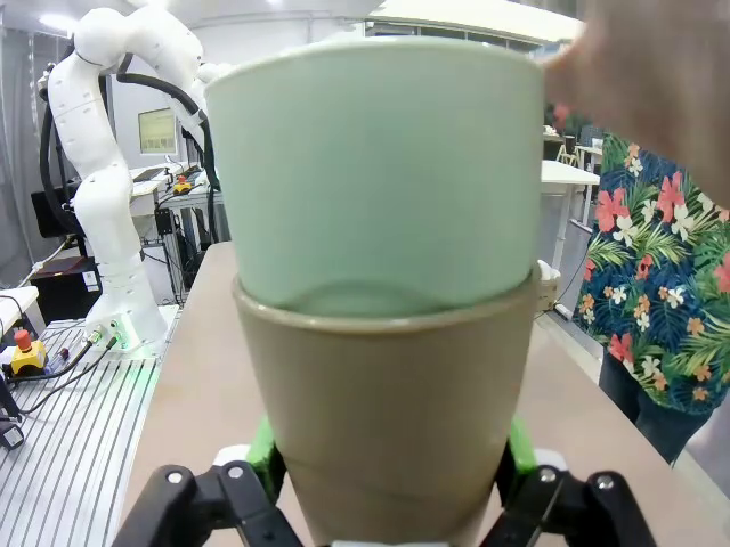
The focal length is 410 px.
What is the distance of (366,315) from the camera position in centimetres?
7.3

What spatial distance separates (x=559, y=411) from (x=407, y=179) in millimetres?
492

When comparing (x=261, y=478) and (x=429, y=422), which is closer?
(x=429, y=422)

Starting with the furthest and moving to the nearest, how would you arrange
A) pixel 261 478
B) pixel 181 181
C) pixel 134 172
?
pixel 134 172, pixel 181 181, pixel 261 478

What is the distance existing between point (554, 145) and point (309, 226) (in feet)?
22.673

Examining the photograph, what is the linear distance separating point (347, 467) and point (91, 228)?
2.632 ft

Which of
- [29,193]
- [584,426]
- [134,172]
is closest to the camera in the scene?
[584,426]

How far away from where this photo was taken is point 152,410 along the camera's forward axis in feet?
1.551

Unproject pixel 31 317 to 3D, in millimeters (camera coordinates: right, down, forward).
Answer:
(-2168, 188, 2034)

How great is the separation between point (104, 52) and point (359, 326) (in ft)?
2.713

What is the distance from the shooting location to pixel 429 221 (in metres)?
0.066

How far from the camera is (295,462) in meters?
0.098

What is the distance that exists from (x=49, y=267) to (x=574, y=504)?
2.840m

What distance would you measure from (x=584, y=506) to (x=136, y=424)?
0.739 metres

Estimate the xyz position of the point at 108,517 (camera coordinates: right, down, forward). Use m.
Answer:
(-0.370, 0.332, 0.444)

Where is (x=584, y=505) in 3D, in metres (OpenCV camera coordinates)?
(0.054, 0.053, 0.081)

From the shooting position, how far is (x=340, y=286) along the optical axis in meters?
0.072

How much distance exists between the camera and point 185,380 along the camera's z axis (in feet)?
1.743

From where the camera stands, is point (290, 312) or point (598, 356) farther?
point (598, 356)

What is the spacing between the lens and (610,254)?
62.8cm

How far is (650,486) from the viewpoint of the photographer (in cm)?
33.3

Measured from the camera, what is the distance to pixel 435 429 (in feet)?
0.266

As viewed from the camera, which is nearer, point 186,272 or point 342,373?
point 342,373
